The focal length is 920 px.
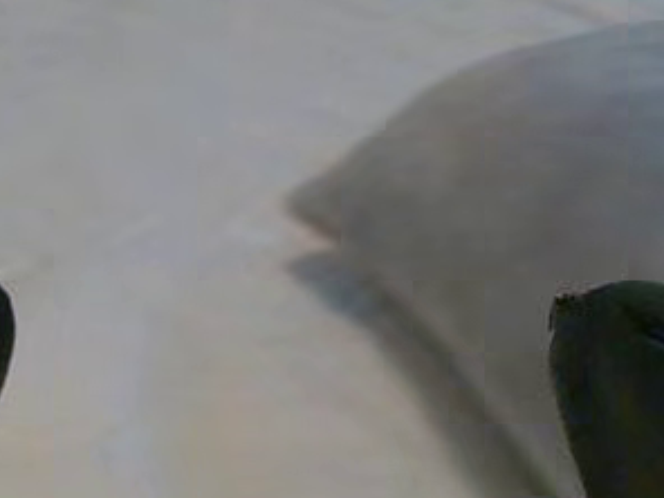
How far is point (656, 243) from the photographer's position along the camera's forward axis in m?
0.264

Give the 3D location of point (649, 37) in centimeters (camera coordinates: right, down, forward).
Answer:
(10.6, -7.2, 32.8)

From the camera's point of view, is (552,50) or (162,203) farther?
(162,203)

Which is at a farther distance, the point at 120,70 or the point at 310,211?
the point at 120,70

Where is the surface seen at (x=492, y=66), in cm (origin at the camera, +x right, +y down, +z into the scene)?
(5.9, -6.8, 35.2)

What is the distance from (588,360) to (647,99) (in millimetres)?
217

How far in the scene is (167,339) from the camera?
16.22 inches

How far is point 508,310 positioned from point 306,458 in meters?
0.102

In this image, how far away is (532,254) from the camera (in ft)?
0.990

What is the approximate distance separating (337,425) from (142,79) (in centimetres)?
36.2

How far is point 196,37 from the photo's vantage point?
0.712 m

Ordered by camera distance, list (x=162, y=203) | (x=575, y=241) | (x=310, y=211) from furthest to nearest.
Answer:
(x=162, y=203) > (x=310, y=211) > (x=575, y=241)

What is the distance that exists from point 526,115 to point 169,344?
185 millimetres

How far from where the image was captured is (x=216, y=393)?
38.4 centimetres

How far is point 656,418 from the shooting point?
86 millimetres

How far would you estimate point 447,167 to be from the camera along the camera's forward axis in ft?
1.132

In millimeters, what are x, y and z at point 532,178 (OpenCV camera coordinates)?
(64, -23, 309)

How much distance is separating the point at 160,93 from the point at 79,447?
0.330 meters

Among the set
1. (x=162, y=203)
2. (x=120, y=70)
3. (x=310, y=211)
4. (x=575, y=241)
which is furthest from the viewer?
(x=120, y=70)

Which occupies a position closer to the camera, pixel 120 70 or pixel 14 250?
pixel 14 250

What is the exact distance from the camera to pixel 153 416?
373 mm

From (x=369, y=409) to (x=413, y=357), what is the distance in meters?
0.036

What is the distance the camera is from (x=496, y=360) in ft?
1.043
